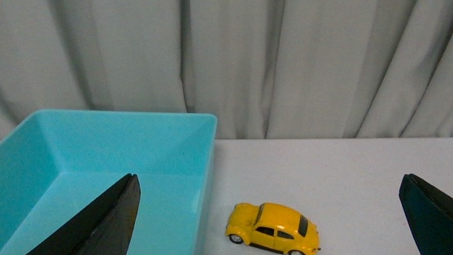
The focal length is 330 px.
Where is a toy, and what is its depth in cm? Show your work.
Position in the image: (274, 227)
Edge pixels: (229, 216), (318, 240)
Apparent size = sqrt((318 - 229)^2 + (240 - 216)^2) = 92 px
True size: about 10.2 cm
Distance = focal length * true size / apparent size = 330 * 10.2 / 92 = 36.6 cm
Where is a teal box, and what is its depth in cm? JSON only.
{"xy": [63, 156], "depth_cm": 46.1}
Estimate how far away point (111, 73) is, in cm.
46.2
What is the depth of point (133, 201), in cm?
9.6
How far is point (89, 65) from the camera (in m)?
0.47
